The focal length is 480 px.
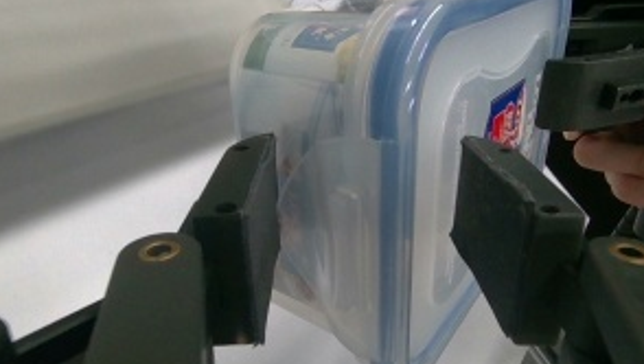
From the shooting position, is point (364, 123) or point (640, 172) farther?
point (640, 172)

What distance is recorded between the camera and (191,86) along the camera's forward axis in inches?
12.28

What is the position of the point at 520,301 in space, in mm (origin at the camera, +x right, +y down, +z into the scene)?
(35, 21, 82)

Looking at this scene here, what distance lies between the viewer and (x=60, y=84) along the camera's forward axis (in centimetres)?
25.9

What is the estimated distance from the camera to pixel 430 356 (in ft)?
0.514

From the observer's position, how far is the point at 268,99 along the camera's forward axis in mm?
129

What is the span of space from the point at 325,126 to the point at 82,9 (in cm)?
24.7

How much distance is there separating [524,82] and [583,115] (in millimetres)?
22

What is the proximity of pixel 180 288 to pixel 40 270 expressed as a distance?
0.587 feet

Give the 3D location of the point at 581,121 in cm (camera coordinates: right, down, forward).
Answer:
(8.6, -2.0, 15.4)

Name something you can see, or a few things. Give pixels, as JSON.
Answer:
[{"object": "plastic box", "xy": [432, 174]}]

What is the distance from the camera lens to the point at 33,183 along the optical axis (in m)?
0.228

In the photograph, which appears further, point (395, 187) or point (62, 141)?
point (62, 141)

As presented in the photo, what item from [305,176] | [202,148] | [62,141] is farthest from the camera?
[202,148]

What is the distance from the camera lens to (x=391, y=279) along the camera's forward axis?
115 millimetres

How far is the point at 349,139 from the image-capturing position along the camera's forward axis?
4.18 inches

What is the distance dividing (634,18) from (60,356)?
0.834 ft

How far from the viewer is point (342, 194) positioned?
11.4 cm
